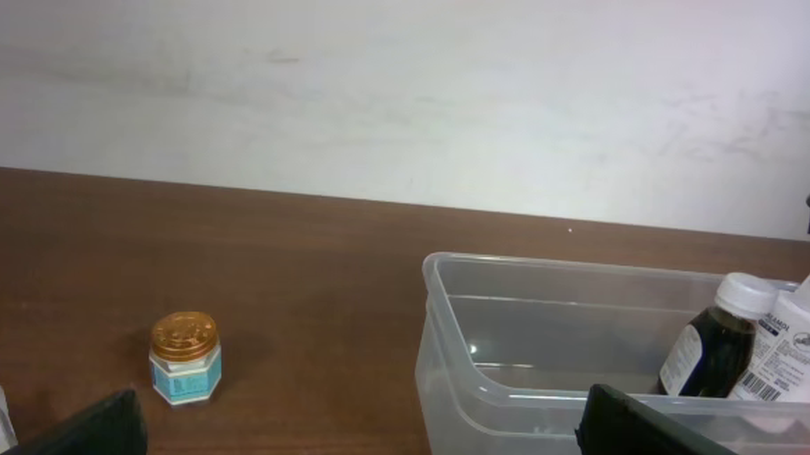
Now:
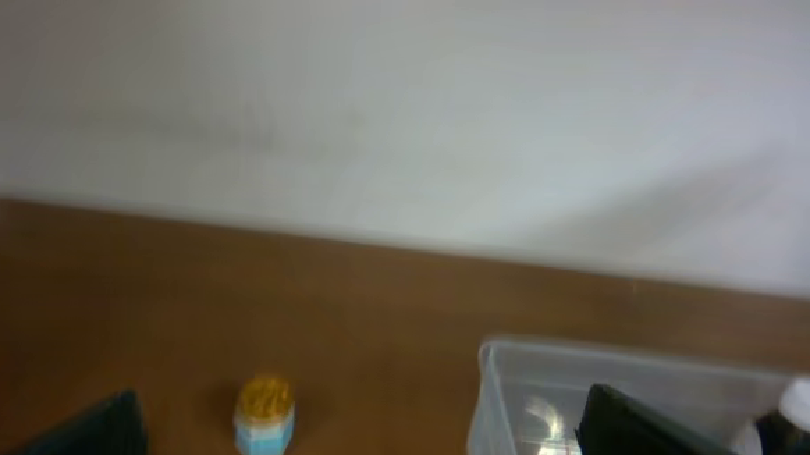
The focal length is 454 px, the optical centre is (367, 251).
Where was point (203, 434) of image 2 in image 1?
[115, 382]
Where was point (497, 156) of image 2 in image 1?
[432, 97]
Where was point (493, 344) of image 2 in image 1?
[437, 256]
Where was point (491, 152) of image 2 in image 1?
[426, 93]
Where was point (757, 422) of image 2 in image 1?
[695, 320]
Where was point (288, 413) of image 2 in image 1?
[214, 346]
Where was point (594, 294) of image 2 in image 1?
[533, 236]
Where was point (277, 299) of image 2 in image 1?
[203, 248]
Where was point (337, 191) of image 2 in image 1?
[266, 139]
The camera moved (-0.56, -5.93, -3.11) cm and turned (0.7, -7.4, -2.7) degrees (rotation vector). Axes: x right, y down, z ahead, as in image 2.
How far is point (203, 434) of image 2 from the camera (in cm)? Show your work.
Match in image 1: (115, 382)
Lens distortion: small
Corrected for the turn = (115, 382) rotated by (-0.7, 7.4, 2.7) degrees = (181, 370)
Disparity in y = 370 − 434 = -64 px
Pixels from centre = 370 − 251 = 119 px
Depth = (focal length × move down − pixels from centre × move ahead) / disparity = (454 × (-5.93) − 119 × (-3.11)) / (-64) = (-2692.22 − (-370.09)) / (-64) = -2322.13 / (-64) = 36.3 cm
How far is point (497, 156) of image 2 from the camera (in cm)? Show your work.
Match in image 1: (432, 97)
Lens distortion: small
Corrected for the turn = (432, 97) rotated by (-0.7, 7.4, 2.7) degrees = (500, 104)
Disparity in y = 104 − 156 = -52 px
Pixels from centre = 104 − 251 = -147 px
Depth = (focal length × move down − pixels from centre × move ahead) / disparity = (454 × (-5.93) − (-147) × (-3.11)) / (-52) = (-2692.22 − 457.17) / (-52) = -3149.39 / (-52) = 60.6 cm
